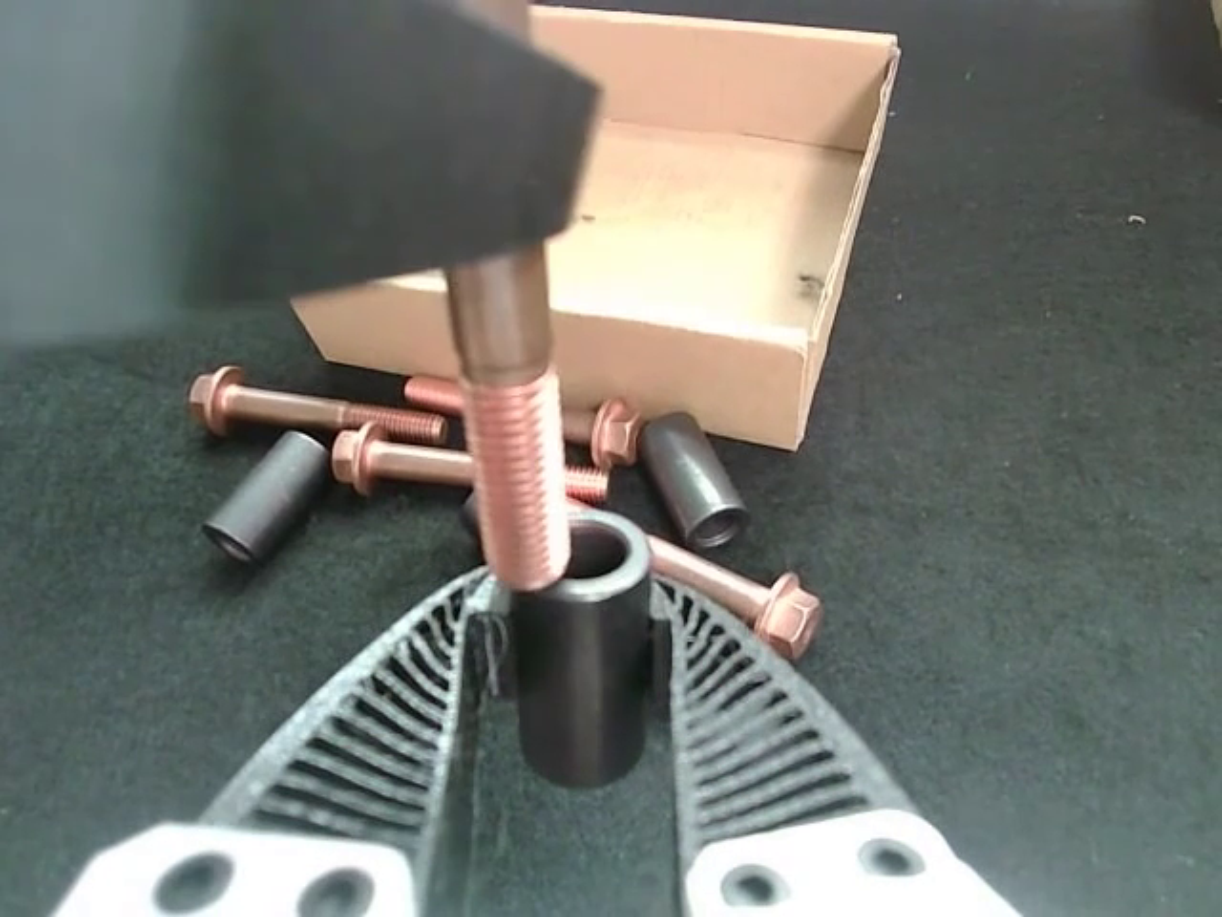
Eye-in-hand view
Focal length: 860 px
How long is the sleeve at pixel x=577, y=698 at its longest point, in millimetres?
Approximately 38 mm

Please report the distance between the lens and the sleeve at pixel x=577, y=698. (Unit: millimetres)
Approximately 115 mm

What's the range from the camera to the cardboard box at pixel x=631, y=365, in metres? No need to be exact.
Approximately 0.23 m

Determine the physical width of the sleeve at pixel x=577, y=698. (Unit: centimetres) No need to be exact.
Approximately 2 cm

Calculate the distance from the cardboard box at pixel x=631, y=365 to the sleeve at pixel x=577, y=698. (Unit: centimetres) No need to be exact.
Approximately 13 cm

